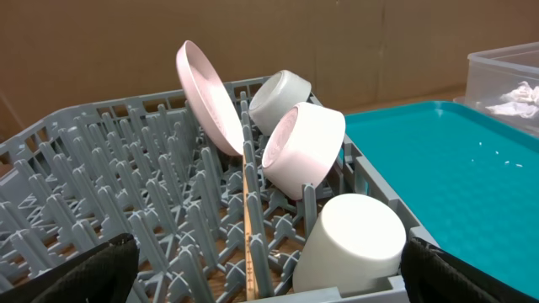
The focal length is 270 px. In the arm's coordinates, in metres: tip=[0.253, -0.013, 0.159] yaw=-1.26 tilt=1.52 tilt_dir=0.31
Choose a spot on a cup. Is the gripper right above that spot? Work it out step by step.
Cup: pixel (349, 244)
Spot straight below the gripper: below the picture
Error right in the picture ≈ 0.043 m
Error up in the picture ≈ 0.050 m
Picture right, in the arm's axes = (cos(yaw), sin(yaw)) = (cos(-1.26), sin(-1.26)) = (0.306, -0.952)
Picture up, in the arm's axes = (-sin(yaw), cos(yaw)) = (0.952, 0.306)
Move = error right × picture right + error up × picture up = 0.043 × (0.306, -0.952) + 0.050 × (0.952, 0.306) = (0.061, -0.026) m
New position = tip + move = (0.253, -0.013) + (0.061, -0.026) = (0.314, -0.039) m
Length of the move = √(0.061² + (-0.026)²) = 0.066 m
Lined up (within 0.02 m)? 0.066 ≥ 0.02, so no
